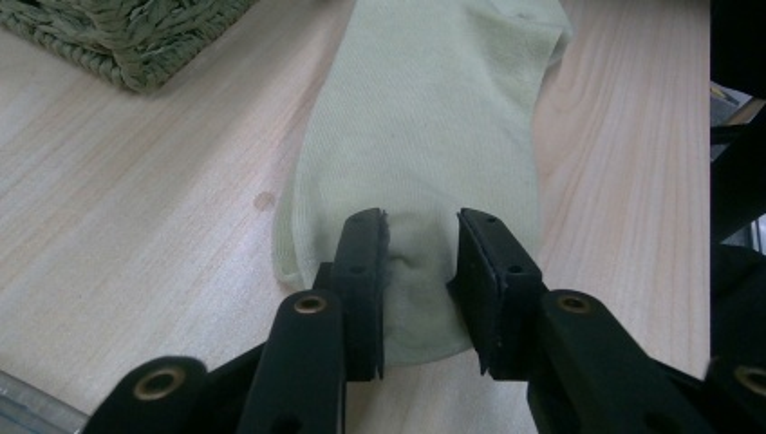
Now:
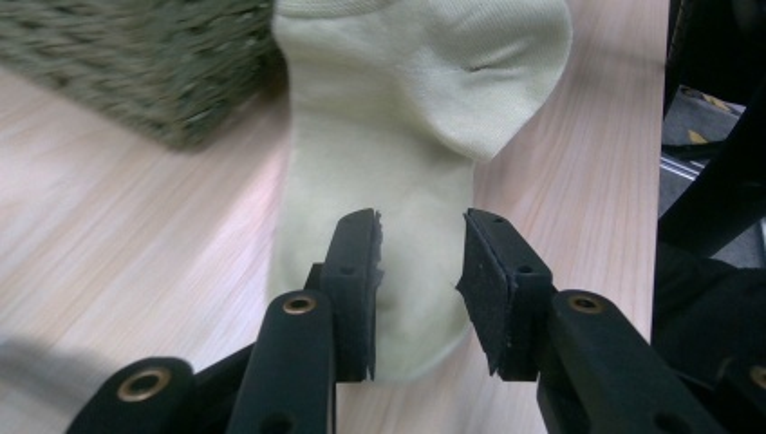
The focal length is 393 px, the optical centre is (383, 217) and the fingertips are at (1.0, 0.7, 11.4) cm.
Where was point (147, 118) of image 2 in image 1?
[89, 46]
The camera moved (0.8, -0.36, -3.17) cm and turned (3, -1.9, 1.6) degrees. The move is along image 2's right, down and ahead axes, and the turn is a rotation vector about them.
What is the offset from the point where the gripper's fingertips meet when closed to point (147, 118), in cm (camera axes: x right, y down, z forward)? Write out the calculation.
In image 1: (89, 46)
Lens distortion: small
With the camera's turn undone = (89, 46) rotated by (-3, 1.9, -1.6) degrees = (110, 81)
Shift in x = 110 - 147 = -37 px
Pixels from centre = 110 - 383 = -273 px
Depth = (focal length * move right - pixels from centre * move ahead) / shift = (393 * 0.8 - (-273) * (-3.17)) / (-37) = (314.4 - 865.41) / (-37) = -551.01 / (-37) = 14.9 cm
Right of the camera = (x - centre x) * depth / focal length = (147 - 383) * 14.9 / 393 = -8.9 cm
Down from the camera = (y - centre y) * depth / focal length = (118 - 217) * 14.9 / 393 = -3.8 cm
Offset = (right, down, depth) - fingertips = (-8.9, -3.8, 14.9) - (1.0, 0.7, 11.4) = (-9.9, -4.5, 3.5) cm
Would closing now pinch that exact spot? no
